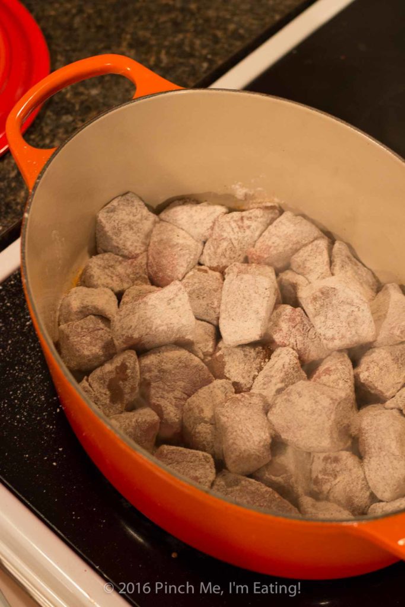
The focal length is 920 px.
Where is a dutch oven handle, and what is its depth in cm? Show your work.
Pixel: (60, 81)
Endpoints: (8, 143), (137, 61)
Apparent size = sqrt((137 - 8)^2 + (143 - 61)^2) = 153 px
Real size ≈ 8.8 cm
Distance = focal length * real size / apparent size = 920 * 8.8 / 153 = 52.9 cm
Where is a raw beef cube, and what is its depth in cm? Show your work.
Pixel: (124, 226)
Endpoints: (110, 252), (139, 197)
Apparent size = sqrt((139 - 110)^2 + (252 - 197)^2) = 62 px
Real size ≈ 4.0 cm
Distance = focal length * real size / apparent size = 920 * 4.0 / 62 = 59.4 cm
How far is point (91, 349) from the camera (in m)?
0.532
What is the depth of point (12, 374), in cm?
55.8
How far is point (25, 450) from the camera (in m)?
0.532
